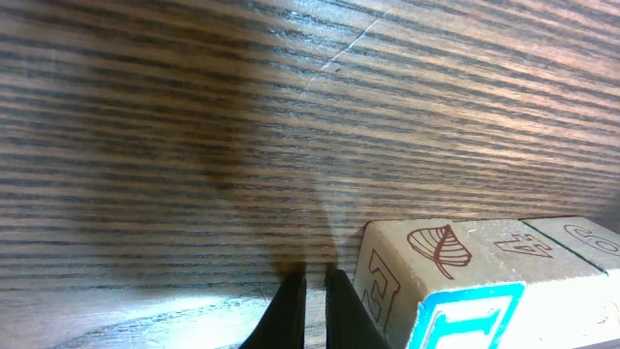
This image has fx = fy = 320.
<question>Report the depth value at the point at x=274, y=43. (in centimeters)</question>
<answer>6.8</answer>
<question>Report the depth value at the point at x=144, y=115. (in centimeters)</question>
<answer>6.6</answer>
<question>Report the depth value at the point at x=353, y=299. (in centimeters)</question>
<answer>7.4</answer>
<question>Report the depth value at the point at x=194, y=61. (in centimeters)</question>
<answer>6.5</answer>
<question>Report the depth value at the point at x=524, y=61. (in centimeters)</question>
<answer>8.6</answer>
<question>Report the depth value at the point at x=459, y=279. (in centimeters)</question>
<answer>7.3</answer>
